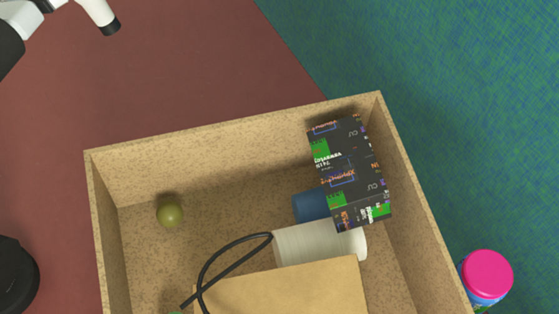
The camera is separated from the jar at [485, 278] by 69.8 centimetres.
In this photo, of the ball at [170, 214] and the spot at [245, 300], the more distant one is the ball at [170, 214].
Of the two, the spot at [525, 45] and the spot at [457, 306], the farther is the spot at [525, 45].
